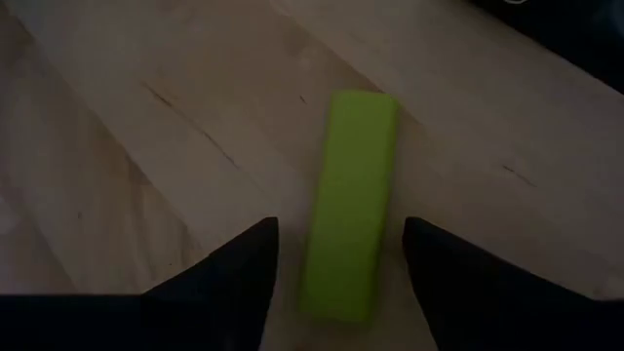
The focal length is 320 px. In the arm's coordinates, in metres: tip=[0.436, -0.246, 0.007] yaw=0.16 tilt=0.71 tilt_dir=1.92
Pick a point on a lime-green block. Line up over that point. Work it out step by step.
Lime-green block: pixel (338, 289)
Going straight down, the gripper lands at: (343, 233)
Gap right in the picture ≈ -0.002 m
Gap up in the picture ≈ -0.019 m
Picture right, in the arm's axes = (cos(yaw), sin(yaw)) = (cos(0.16), sin(0.16)) = (0.987, 0.159)
Picture up, in the arm's axes = (-sin(yaw), cos(yaw)) = (-0.159, 0.987)
Move = gap right × picture right + gap up × picture up = -0.002 × (0.987, 0.159) + (-0.019) × (-0.159, 0.987) = (0.001, -0.019) m
Target = tip + move = (0.436, -0.246) + (0.001, -0.019) = (0.437, -0.265) m
Distance to move = √(0.001² + (-0.019)²) = 0.019 m
Lined up before the move (within 0.02 m)? 0.019 < 0.02, so yes
